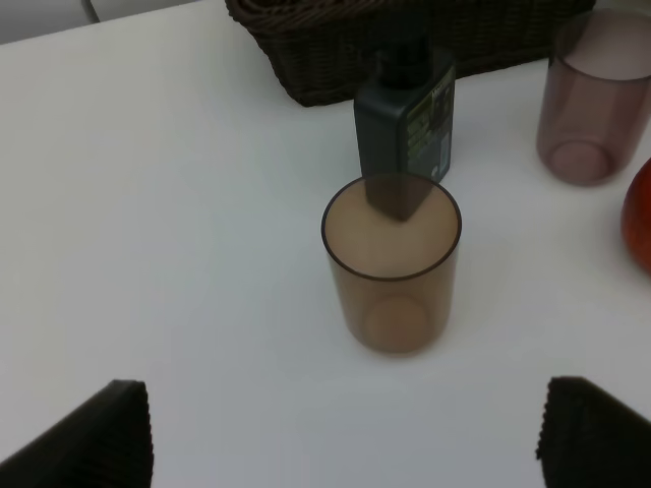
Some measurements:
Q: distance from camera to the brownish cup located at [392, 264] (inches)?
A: 15.1 in
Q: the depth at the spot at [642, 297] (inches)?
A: 14.9 in
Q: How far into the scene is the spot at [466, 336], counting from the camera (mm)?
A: 380 mm
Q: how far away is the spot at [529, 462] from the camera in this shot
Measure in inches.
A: 13.0 in
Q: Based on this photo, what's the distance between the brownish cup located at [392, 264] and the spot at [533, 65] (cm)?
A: 24.8 cm
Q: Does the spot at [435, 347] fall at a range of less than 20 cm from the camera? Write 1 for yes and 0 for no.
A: 0
